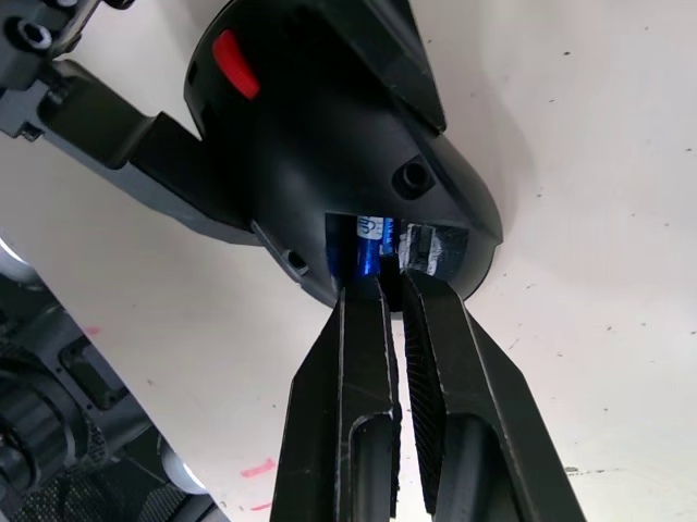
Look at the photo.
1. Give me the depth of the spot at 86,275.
0.173 meters or so.
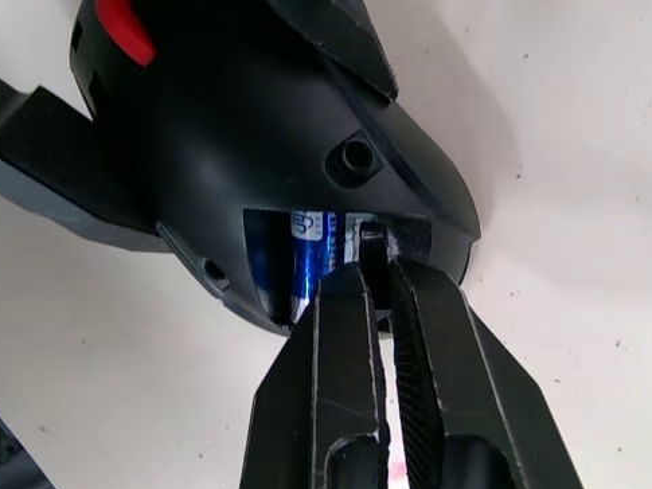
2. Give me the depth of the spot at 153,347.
0.154 meters or so.
